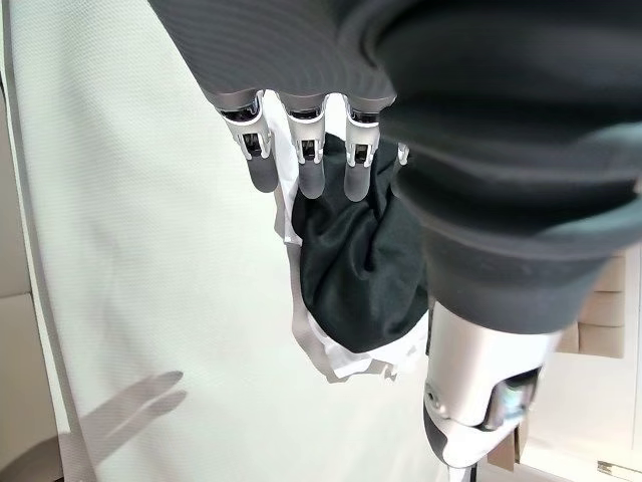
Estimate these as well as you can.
depth from camera for pixel (382, 404)
(in centimetres) 48 cm
Please identify which of pixel (358, 383) and pixel (138, 172) is nearest the camera. Pixel (138, 172)
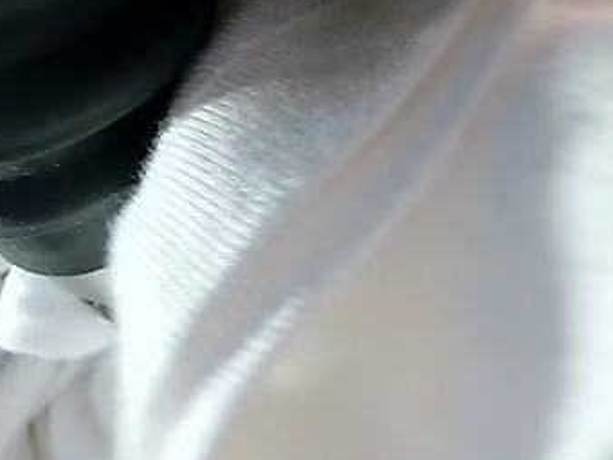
depth from camera for pixel (361, 226)
(in centimetres) 6 cm
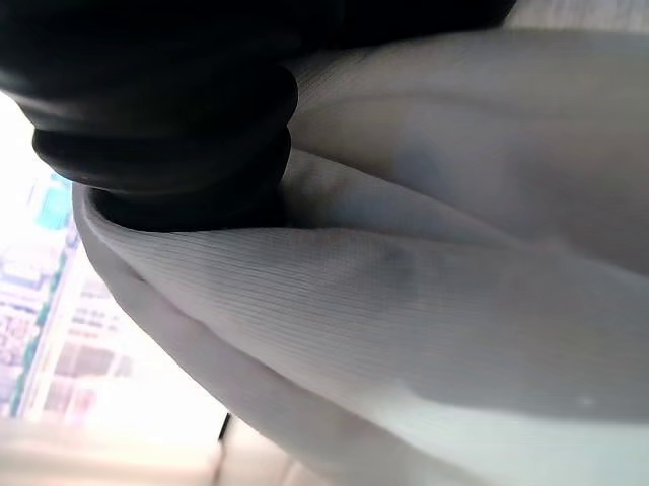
depth from camera for pixel (460, 424)
(in centimetres) 6 cm
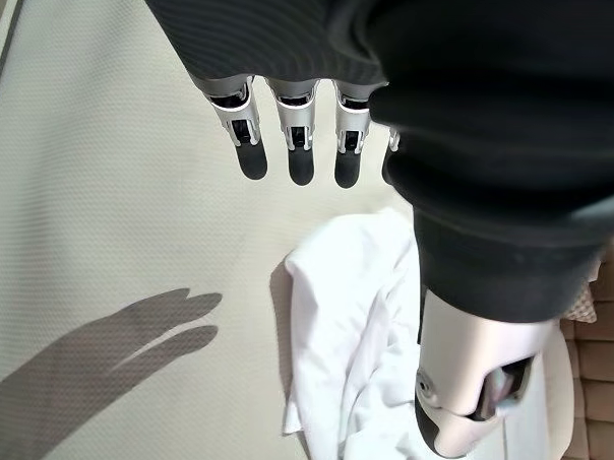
depth from camera for pixel (222, 113)
(in centimetres) 13 cm
